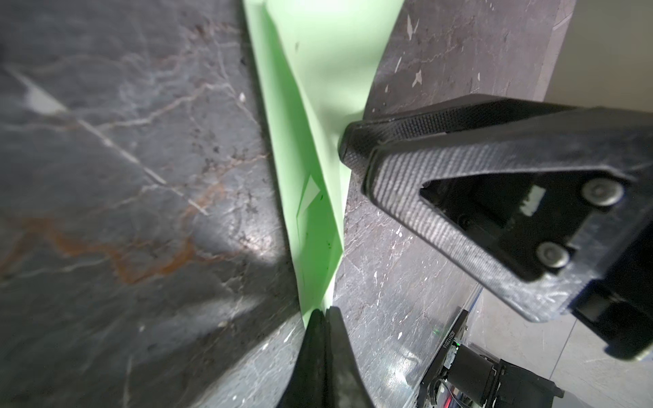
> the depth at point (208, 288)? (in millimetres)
69 millimetres
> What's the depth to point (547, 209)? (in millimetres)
75 millimetres
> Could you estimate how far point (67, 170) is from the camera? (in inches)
1.7 inches
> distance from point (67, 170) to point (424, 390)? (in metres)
0.453 metres
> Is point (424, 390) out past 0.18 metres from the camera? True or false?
true
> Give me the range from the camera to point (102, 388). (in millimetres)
56 millimetres
